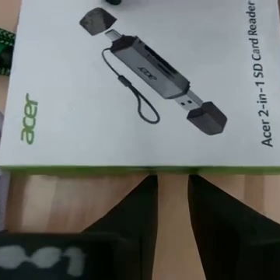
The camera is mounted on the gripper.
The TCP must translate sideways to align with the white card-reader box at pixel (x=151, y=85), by 1.1cm left.
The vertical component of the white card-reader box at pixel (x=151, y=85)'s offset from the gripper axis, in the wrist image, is 4.2cm up.
